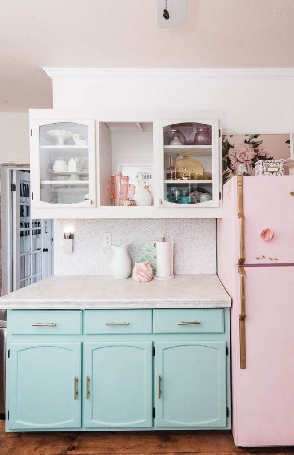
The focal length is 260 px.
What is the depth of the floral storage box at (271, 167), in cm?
167.2
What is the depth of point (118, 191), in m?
2.043
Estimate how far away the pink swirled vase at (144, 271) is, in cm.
200.8
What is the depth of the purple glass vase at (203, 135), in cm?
191.9
